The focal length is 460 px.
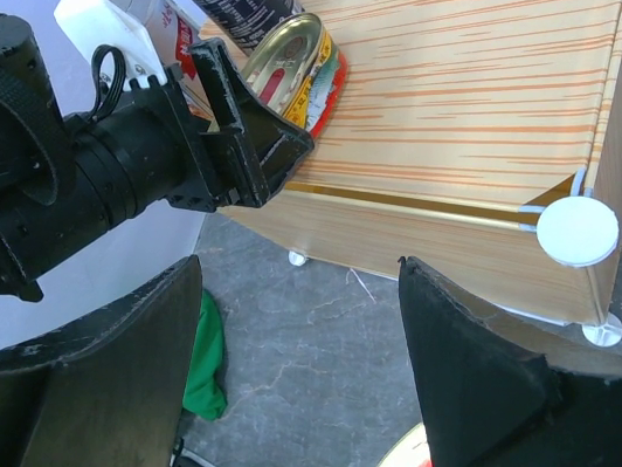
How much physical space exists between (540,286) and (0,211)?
1.216 ft

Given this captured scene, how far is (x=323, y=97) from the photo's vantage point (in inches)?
13.48

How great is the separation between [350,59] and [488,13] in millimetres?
108

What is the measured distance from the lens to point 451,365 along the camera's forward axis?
0.10 m

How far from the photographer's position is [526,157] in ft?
0.84

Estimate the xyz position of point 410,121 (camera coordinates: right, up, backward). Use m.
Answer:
(0.069, 0.077, -0.313)

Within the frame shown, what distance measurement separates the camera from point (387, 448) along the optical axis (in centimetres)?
55.7

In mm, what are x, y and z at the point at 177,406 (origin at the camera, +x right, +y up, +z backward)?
(-35, -45, -120)

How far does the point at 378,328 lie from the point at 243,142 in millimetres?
414

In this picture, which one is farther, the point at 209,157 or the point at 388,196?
the point at 388,196

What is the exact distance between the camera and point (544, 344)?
82mm

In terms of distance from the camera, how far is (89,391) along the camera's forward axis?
0.07 metres

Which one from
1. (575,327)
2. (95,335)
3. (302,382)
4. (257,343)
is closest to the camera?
(95,335)

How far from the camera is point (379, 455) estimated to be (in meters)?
0.56

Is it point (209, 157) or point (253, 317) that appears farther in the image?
point (253, 317)

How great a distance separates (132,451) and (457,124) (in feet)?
0.87

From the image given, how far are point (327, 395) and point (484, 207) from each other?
0.44 metres

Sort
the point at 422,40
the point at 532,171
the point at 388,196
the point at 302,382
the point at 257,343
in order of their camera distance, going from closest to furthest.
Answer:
the point at 532,171 < the point at 388,196 < the point at 422,40 < the point at 302,382 < the point at 257,343

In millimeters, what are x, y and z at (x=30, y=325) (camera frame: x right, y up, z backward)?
(-446, -147, -719)

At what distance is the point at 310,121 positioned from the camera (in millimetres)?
343

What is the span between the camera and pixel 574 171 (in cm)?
24.0

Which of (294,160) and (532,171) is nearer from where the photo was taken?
(532,171)
